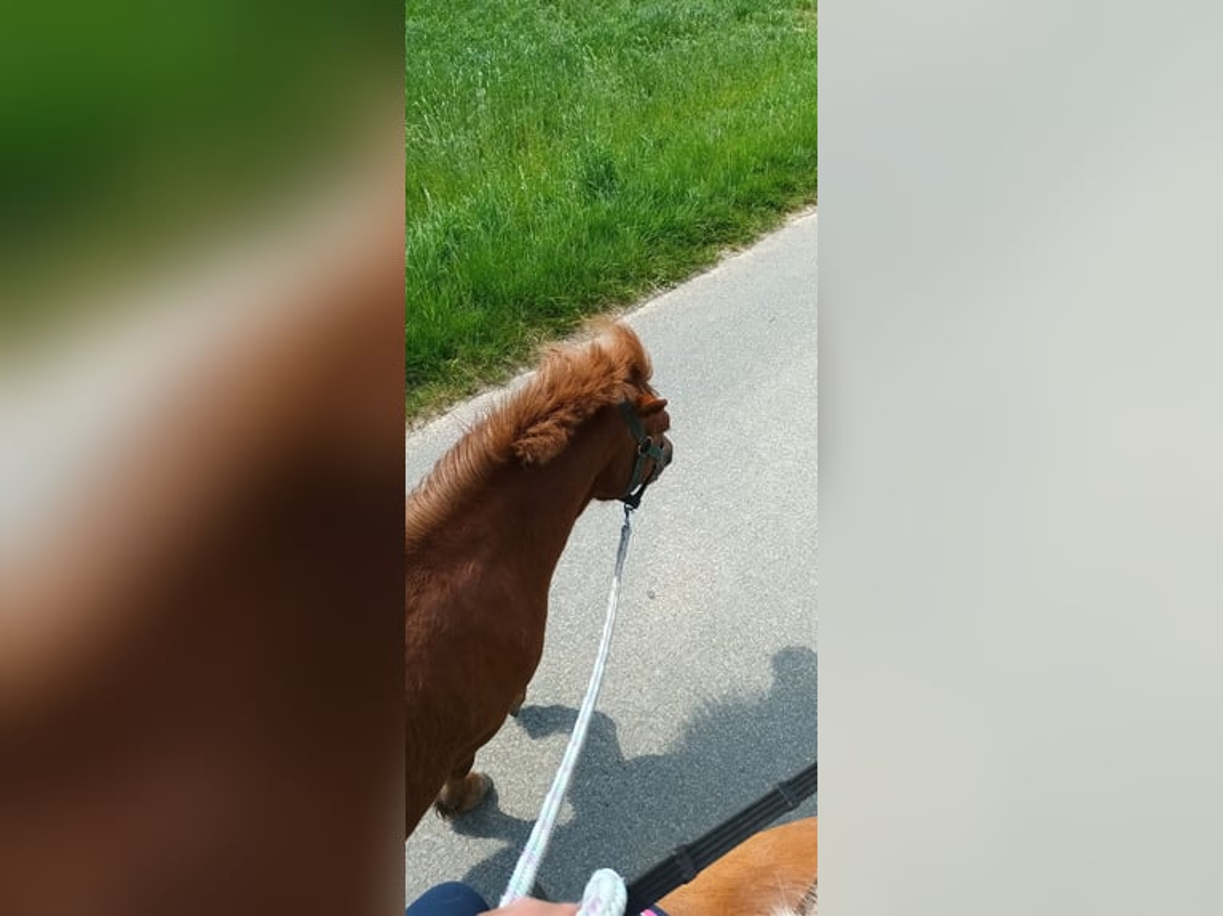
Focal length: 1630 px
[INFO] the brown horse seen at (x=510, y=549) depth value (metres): 2.7
